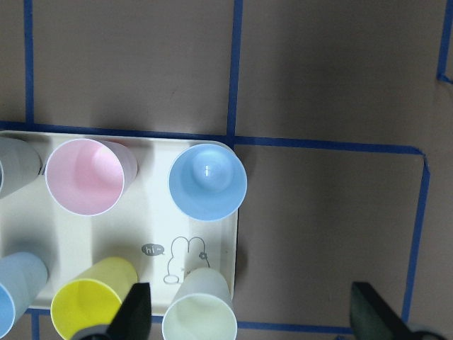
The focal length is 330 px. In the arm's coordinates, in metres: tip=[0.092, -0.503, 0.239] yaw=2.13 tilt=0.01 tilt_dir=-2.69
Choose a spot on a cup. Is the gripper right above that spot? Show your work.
Cup: pixel (90, 173)
Spot straight below the gripper: (239, 197)
Offset right in the picture ≈ -0.174 m
Offset up in the picture ≈ 0.036 m
Picture right, in the arm's axes = (cos(yaw), sin(yaw)) = (cos(2.13), sin(2.13)) = (-0.531, 0.848)
Picture up, in the arm's axes = (-sin(yaw), cos(yaw)) = (-0.848, -0.531)
Move = offset right · picture right + offset up · picture up = -0.174 · (-0.531, 0.848) + 0.036 · (-0.848, -0.531) = (0.062, -0.167) m
New position = tip + move = (0.092, -0.503) + (0.062, -0.167) = (0.154, -0.670) m
Distance to move = √(0.062² + (-0.167)²) = 0.178 m
Lined up (within 0.02 m)? 0.178 ≥ 0.02, so no
